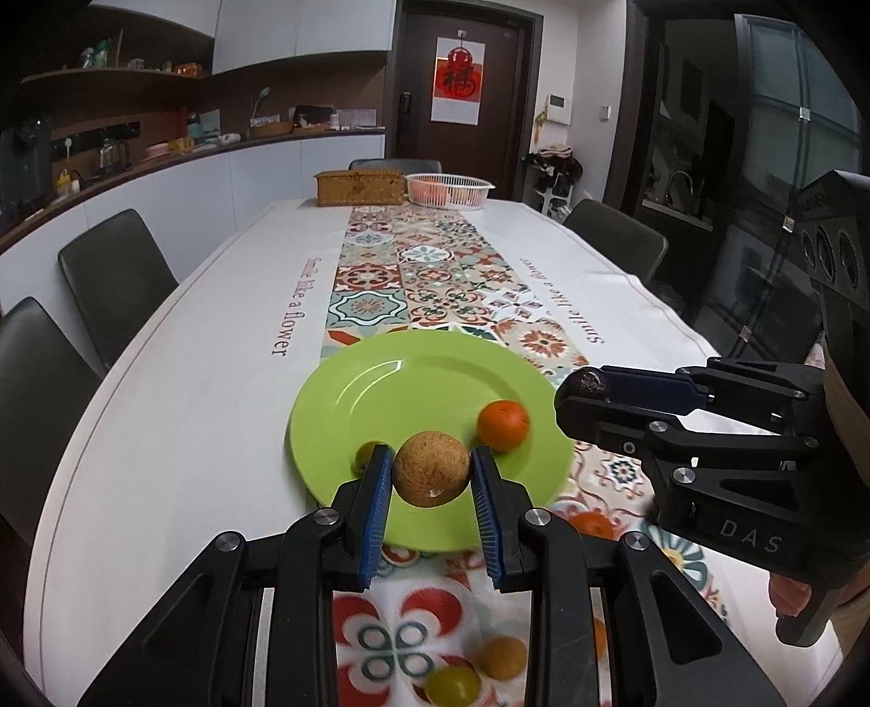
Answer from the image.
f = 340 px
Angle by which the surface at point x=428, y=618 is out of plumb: 90 deg
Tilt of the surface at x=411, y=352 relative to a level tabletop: 19 deg
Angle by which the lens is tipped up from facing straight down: 53 deg
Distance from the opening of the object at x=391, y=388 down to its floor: 16 mm
